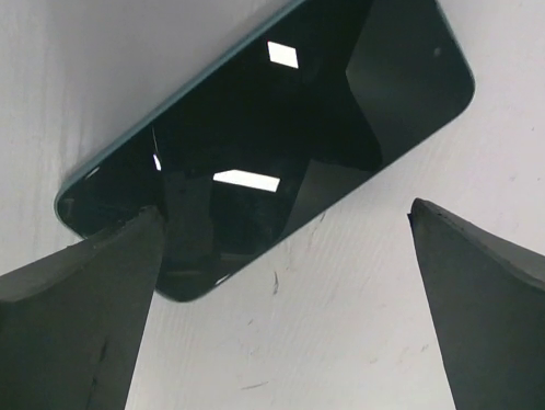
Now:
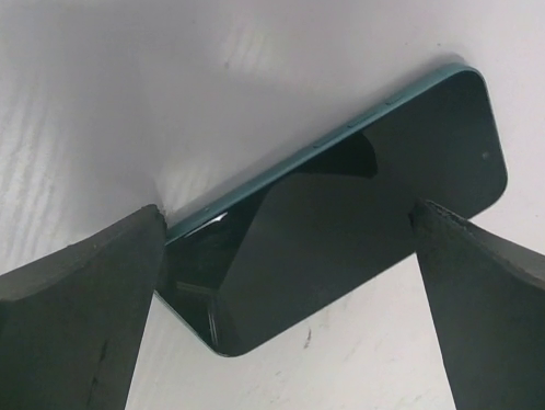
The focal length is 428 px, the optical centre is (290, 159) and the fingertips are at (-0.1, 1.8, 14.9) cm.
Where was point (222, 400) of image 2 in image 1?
[192, 351]
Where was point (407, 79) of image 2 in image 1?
out of view
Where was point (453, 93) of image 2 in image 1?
out of view
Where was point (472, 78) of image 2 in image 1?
out of view
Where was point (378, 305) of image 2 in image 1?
[351, 243]
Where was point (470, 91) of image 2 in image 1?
out of view
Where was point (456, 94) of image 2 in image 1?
out of view
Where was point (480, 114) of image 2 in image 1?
[420, 1]
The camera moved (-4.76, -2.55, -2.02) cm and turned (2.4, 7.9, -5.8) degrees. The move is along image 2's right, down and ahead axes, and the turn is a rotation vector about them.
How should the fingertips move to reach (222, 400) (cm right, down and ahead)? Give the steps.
Match in image 1: (192, 351)
Lens distortion: small
With the camera's turn undone = (192, 351) rotated by (-2.4, -7.9, 5.8) degrees = (103, 368)
Shift in x = 103 - 222 = -119 px
Pixels from centre = 103 - 290 = -187 px
Depth = (focal length × move right - pixels from centre × move ahead) / shift = (428 × (-4.76) - (-187) × (-2.02)) / (-119) = (-2037.28 - 377.74) / (-119) = -2415.02 / (-119) = 20.3 cm
Right of the camera = (x - centre x) × depth / focal length = (222 - 290) × 20.3 / 428 = -3.2 cm
Down from the camera = (y - centre y) × depth / focal length = (400 - 159) × 20.3 / 428 = 11.4 cm
Offset = (right, down, depth) - fingertips = (-3.2, 11.4, 20.3) - (-0.1, 1.8, 14.9) = (-3.1, 9.6, 5.4) cm
Between the fingers? no
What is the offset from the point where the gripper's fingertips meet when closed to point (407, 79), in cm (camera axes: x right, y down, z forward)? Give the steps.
Match in image 1: out of view, so can't triangulate
Depth ≈ 16.2 cm
Right of the camera = (x - centre x) × depth / focal length = (407 - 290) × 16.2 / 428 = 4.4 cm
Down from the camera = (y - centre y) × depth / focal length = (79 - 159) × 16.2 / 428 = -3.0 cm
Offset = (right, down, depth) - fingertips = (4.4, -3.0, 16.2) - (-0.1, 1.8, 14.9) = (4.5, -4.8, 1.3) cm
Between the fingers? no
